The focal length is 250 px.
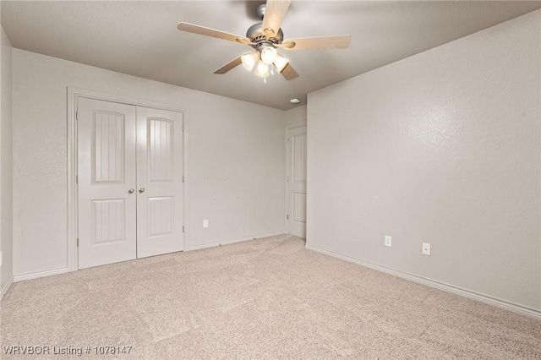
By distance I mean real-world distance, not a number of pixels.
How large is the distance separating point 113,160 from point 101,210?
2.03ft

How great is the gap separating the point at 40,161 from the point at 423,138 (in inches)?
157

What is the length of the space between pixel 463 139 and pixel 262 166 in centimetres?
295

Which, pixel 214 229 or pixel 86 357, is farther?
pixel 214 229

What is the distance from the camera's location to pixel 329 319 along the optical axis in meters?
1.91

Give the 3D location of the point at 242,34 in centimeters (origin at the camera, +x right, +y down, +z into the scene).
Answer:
(-25, -129, 225)

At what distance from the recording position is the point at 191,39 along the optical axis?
2.35 metres

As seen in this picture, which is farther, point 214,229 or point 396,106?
point 214,229

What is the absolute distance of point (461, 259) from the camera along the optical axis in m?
2.33

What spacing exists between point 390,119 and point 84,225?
12.1ft

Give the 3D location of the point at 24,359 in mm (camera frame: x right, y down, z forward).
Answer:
(-1439, 1049, 1482)

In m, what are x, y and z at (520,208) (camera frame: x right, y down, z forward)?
(1.99, 0.23, 2.02)

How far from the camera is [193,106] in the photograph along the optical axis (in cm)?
377

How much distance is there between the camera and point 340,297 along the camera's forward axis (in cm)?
226

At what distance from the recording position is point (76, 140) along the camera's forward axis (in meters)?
2.88

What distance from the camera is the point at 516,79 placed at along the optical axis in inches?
80.4

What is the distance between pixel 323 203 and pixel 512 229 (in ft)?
6.50

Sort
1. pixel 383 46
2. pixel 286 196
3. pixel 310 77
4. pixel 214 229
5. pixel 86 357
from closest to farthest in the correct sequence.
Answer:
pixel 86 357, pixel 383 46, pixel 310 77, pixel 214 229, pixel 286 196

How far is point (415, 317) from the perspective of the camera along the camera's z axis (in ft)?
6.41

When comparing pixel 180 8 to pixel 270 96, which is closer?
pixel 180 8

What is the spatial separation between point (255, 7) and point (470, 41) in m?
1.93

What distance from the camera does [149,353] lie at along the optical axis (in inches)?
60.7

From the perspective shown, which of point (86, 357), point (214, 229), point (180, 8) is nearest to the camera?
point (86, 357)
